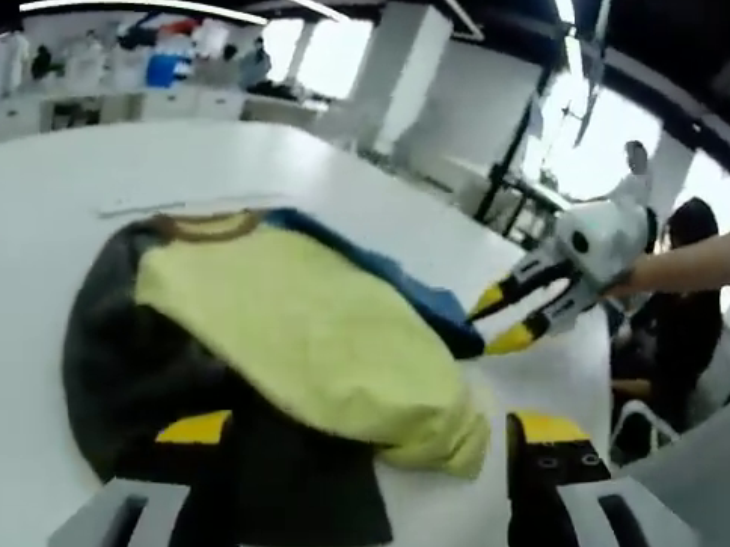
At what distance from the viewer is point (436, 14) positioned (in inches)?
123.86

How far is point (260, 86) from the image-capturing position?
89.34 inches

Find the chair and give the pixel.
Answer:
[720, 485]

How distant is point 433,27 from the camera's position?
10.794ft

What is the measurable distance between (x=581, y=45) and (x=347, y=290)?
425.2cm

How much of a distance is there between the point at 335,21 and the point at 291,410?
6034mm

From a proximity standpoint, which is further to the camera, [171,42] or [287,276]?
[171,42]

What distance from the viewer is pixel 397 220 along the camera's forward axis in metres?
0.560

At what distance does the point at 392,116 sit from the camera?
3.827 m

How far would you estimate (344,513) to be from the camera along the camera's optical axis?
5.44 inches

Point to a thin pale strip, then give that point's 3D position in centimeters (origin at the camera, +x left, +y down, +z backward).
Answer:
[165, 204], at (25.8, -9.1, -35.0)

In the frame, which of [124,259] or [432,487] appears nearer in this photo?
[432,487]

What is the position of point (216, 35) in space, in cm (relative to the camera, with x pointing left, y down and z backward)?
(277.5, -445.9, -426.0)

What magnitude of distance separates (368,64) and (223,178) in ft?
13.937

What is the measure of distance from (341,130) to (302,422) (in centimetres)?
261.2

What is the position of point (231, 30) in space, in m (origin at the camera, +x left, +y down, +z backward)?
(2.538, -4.618, -4.383)

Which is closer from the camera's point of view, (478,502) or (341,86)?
(478,502)

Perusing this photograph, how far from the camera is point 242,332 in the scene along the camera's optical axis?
196 millimetres

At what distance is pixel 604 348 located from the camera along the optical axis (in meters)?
0.410
